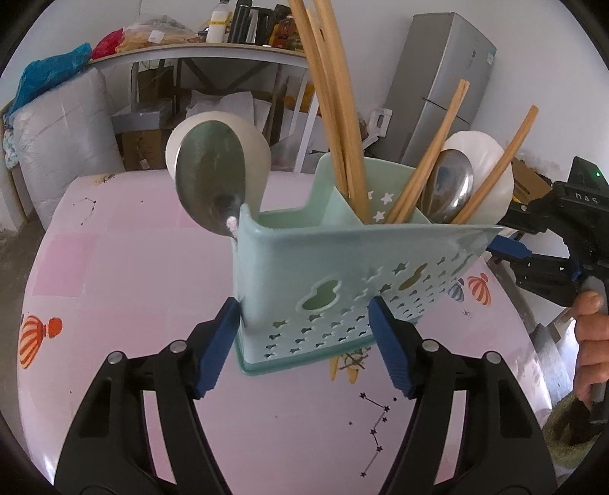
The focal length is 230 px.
| depth to the point at [296, 318] | 11.1 centimeters |
| the point at [394, 246] / the point at [296, 318] distance | 5.8 centimeters |
| the point at [346, 375] or the point at [394, 246] farther away | the point at [346, 375] |
| the point at [393, 122]-the point at [468, 361] closer to camera | the point at [468, 361] |
